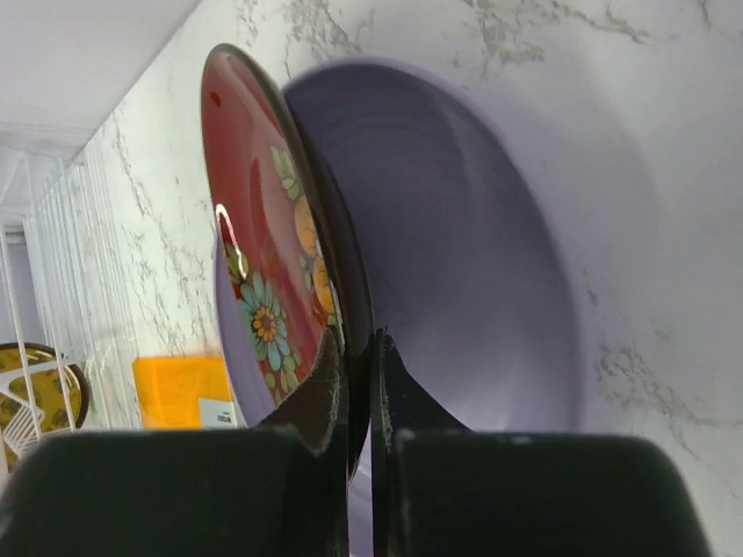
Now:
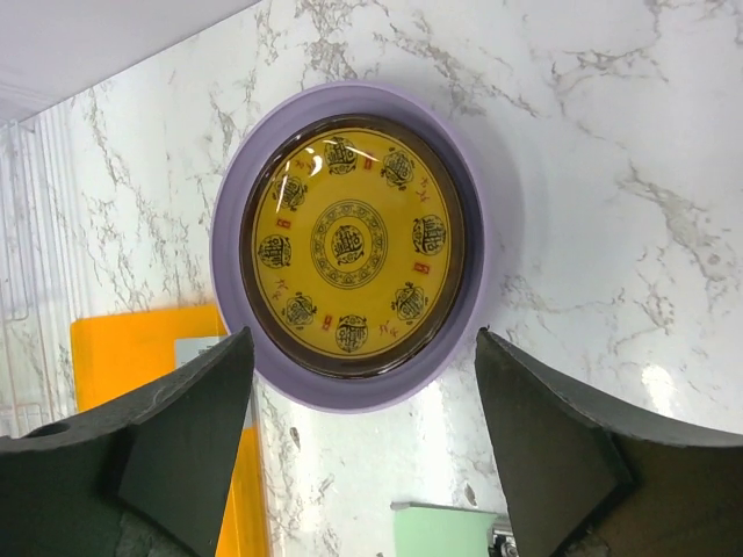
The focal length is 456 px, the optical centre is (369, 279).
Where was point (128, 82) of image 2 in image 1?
[137, 100]
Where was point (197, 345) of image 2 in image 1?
[218, 409]
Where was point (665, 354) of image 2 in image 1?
out of view
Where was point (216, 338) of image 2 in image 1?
[231, 406]
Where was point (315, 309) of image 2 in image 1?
hidden
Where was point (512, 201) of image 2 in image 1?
[605, 212]
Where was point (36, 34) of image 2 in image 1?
[24, 67]
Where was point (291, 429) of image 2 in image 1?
hidden
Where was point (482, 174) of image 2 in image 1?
[546, 167]
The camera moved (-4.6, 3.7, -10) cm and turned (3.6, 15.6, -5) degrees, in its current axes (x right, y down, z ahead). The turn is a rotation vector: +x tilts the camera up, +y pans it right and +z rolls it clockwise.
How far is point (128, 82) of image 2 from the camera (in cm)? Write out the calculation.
Same point in image 1: (137, 100)
Lens distortion: small
Corrected for the turn = (137, 100) rotated by (-3.6, -15.6, 5) degrees = (-20, 72)
Shift in x = -20 - 128 = -148 px
Pixels from centre = -20 - 369 = -389 px
Depth = (focal length * move right - pixels from centre * move ahead) / shift = (456 * (-4.6) - (-389) * (-10)) / (-148) = (-2097.6 - 3890) / (-148) = -5987.6 / (-148) = 40.5 cm
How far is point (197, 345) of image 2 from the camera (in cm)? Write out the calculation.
Same point in image 1: (218, 409)
Lens distortion: small
Corrected for the turn = (218, 409) rotated by (-3.6, -15.6, 5) degrees = (42, 441)
Shift in x = 42 - 197 = -155 px
Pixels from centre = 42 - 369 = -327 px
Depth = (focal length * move right - pixels from centre * move ahead) / shift = (456 * (-4.6) - (-327) * (-10)) / (-155) = (-2097.6 - 3270) / (-155) = -5367.6 / (-155) = 34.6 cm
